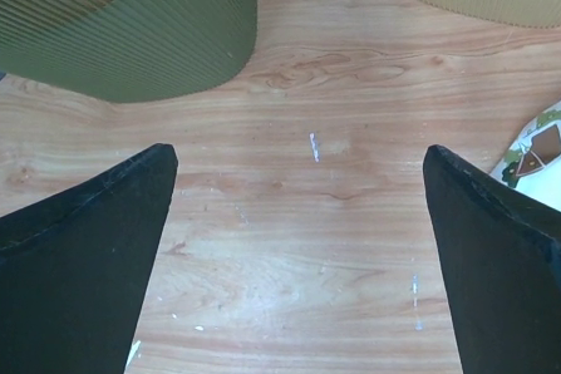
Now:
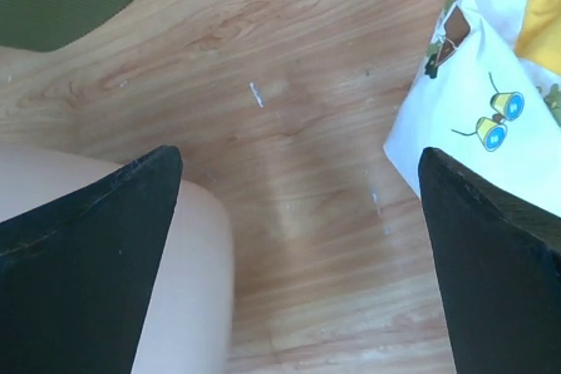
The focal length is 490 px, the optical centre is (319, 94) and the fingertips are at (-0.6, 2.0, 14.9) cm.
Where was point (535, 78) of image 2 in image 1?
out of view
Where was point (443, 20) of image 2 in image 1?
[533, 133]
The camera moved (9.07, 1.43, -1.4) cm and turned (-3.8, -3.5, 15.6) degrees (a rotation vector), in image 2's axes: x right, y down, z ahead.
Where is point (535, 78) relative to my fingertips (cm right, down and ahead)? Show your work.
Match in image 1: out of view, so can't triangulate
Depth ≈ 33.9 cm
Right of the camera ≈ 15.1 cm
Down from the camera ≈ -1.1 cm
Offset = (right, down, depth) - fingertips = (15.1, -1.1, 33.9) - (-0.6, 2.0, 14.9) = (15.7, -3.1, 19.0) cm
Is that point where the fingertips would close? no
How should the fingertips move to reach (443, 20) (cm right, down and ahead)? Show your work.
Match in image 1: (533, 133)
Lens distortion: small
With the camera's turn undone = (533, 133) rotated by (3.8, 3.5, -15.6) degrees = (568, 37)
Disparity in x = 568 - 443 = 125 px
Pixels from centre = 568 - 319 = 249 px
Depth = (focal length * move right - pixels from centre * move ahead) / disparity = (490 * 9.07 - 249 * (-1.4)) / 125 = (4444.3 - (-348.6)) / 125 = 4792.9 / 125 = 38.3 cm
Right of the camera = (x - centre x) * depth / focal length = (443 - 319) * 38.3 / 490 = 9.7 cm
Down from the camera = (y - centre y) * depth / focal length = (20 - 94) * 38.3 / 490 = -5.8 cm
Offset = (right, down, depth) - fingertips = (9.7, -5.8, 38.3) - (-0.6, 2.0, 14.9) = (10.3, -7.8, 23.4) cm
Is that point where the fingertips would close? no
